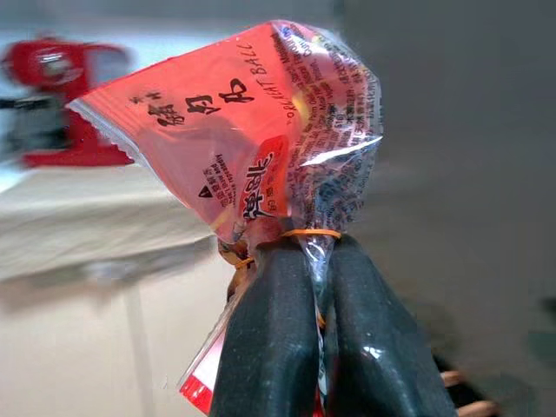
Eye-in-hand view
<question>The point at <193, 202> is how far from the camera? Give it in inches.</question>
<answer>4.2 in</answer>
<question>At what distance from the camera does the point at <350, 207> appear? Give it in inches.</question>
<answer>3.6 in</answer>
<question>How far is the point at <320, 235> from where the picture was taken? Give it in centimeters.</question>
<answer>8.2 cm</answer>
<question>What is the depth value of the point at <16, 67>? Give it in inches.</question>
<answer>31.6 in</answer>
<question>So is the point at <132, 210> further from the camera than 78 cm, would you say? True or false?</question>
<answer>false</answer>
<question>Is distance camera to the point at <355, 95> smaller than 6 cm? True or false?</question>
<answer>false</answer>
